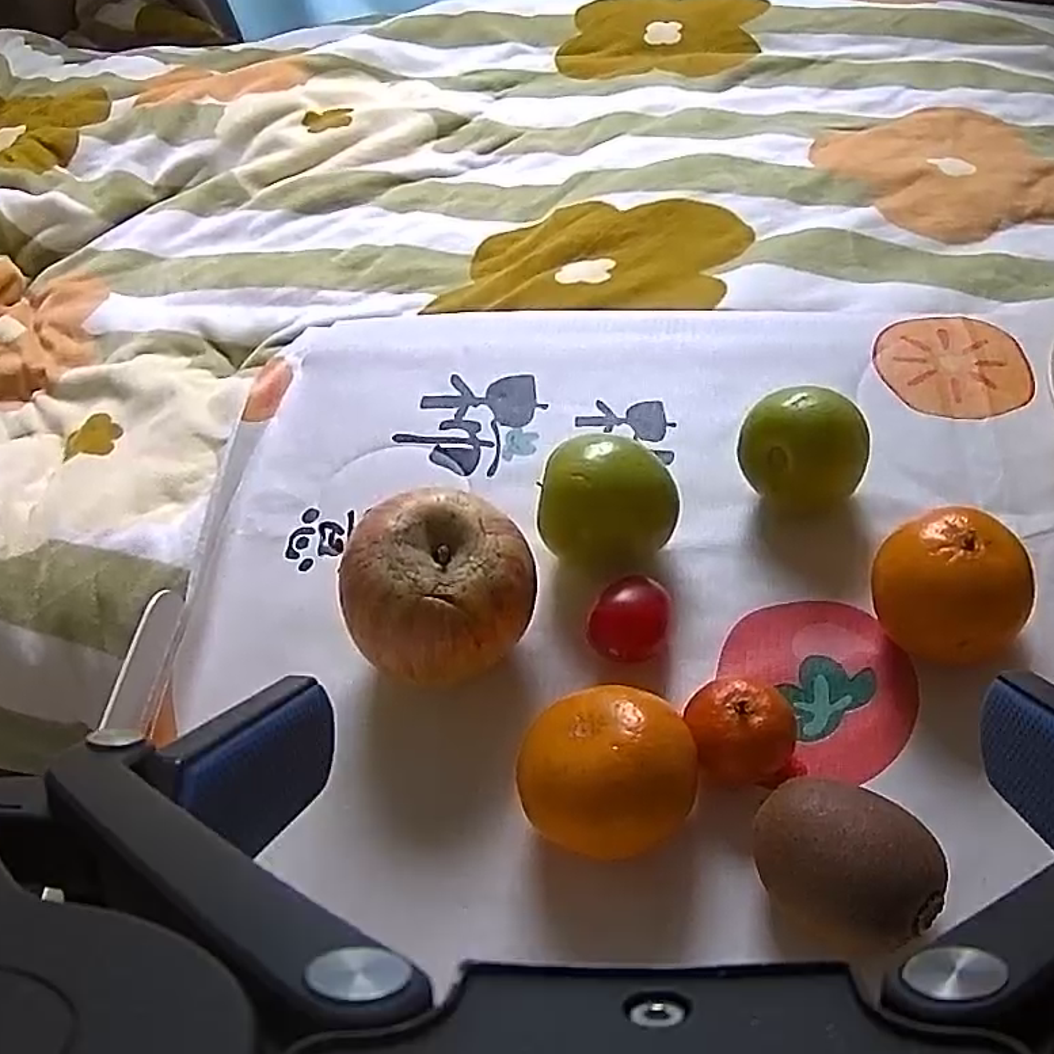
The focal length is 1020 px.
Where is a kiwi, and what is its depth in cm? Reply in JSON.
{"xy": [851, 863], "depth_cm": 27.6}
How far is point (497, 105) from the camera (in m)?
1.137
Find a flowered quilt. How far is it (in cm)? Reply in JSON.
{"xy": [45, 244], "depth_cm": 95.4}
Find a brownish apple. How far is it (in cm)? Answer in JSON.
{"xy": [437, 575], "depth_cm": 33.0}
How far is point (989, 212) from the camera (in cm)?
92.8
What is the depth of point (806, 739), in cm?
34.6
